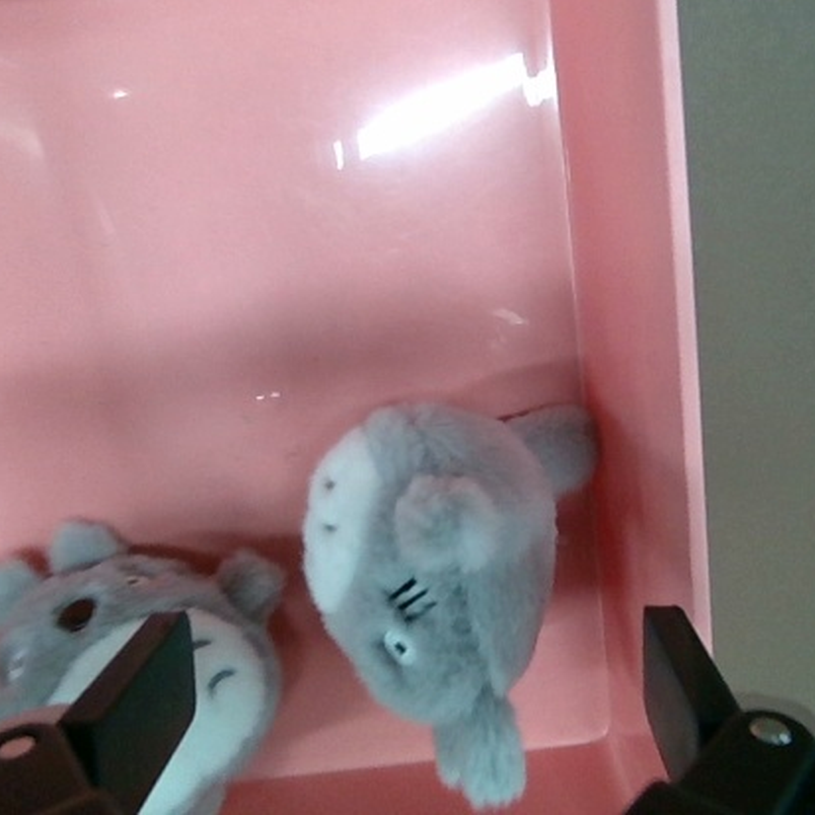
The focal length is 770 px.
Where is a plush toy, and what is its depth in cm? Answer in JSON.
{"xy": [431, 510], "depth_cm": 19.1}
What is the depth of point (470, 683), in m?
0.199
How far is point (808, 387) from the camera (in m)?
0.270
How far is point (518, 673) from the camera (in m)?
0.206
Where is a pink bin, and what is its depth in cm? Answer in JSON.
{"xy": [223, 162], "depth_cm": 25.1}
